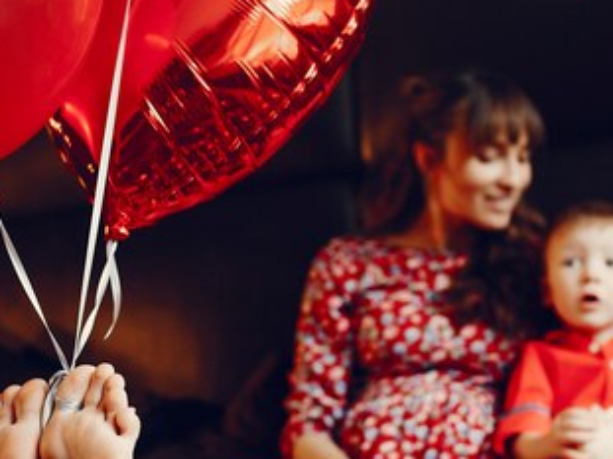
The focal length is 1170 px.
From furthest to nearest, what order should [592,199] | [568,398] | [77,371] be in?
1. [592,199]
2. [568,398]
3. [77,371]

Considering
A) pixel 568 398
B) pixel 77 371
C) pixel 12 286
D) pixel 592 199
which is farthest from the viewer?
pixel 12 286

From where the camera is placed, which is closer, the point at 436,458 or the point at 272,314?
the point at 436,458

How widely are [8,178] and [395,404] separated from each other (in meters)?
0.96

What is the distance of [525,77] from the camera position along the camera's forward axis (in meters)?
1.77

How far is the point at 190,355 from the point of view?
1911 mm

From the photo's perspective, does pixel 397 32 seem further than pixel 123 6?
Yes

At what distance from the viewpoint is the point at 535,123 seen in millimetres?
1565

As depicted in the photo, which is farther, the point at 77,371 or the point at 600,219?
the point at 600,219

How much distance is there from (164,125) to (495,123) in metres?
0.64

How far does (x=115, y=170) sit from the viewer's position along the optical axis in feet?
3.41

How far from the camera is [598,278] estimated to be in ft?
4.64

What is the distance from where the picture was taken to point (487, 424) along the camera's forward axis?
1447 mm

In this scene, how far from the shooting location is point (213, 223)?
194 cm

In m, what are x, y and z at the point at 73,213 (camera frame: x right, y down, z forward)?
(-0.41, -0.03, 2.04)

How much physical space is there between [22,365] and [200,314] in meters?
0.30

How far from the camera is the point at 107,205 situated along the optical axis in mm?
1078

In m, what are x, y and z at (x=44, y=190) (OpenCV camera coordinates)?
(-0.47, -0.07, 2.08)

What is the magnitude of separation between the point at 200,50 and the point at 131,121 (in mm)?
86

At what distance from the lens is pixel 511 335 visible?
152cm

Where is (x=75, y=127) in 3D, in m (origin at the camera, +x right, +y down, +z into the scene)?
(-0.21, -0.09, 1.05)

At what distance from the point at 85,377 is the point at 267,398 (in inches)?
28.5

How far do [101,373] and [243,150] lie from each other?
0.24m
